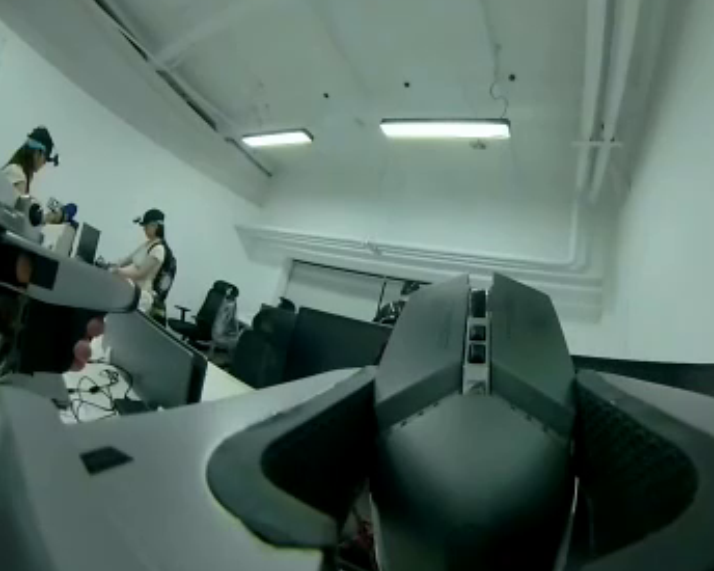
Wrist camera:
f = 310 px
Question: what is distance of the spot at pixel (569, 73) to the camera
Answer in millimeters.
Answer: ~1758 millimeters.

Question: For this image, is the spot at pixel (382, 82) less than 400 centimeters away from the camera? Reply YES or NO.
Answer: YES.

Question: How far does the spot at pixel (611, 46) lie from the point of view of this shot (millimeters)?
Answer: ~1057 millimeters.

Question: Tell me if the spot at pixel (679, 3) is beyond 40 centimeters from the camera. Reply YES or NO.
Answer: YES.

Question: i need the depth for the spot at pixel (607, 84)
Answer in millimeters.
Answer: ~1289 millimeters.

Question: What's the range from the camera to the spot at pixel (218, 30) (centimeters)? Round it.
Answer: ~285 centimeters.

